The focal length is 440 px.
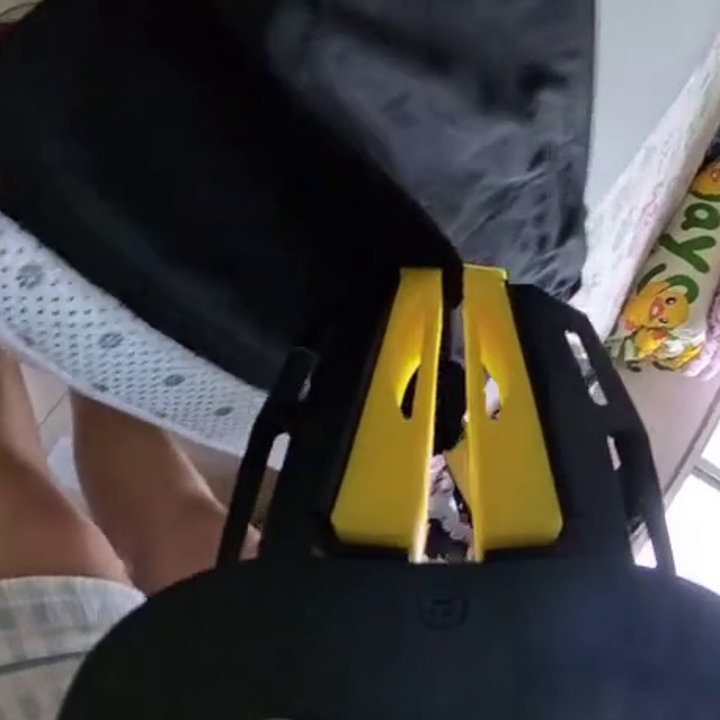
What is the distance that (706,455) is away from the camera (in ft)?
5.861

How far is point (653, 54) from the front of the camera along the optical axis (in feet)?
1.379

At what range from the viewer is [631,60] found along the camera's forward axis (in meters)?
0.381

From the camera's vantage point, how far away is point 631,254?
1029 mm

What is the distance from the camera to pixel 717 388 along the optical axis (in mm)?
1676

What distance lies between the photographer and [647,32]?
0.368 meters

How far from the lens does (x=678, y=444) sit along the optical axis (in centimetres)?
170.0

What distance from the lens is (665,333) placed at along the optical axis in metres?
1.319
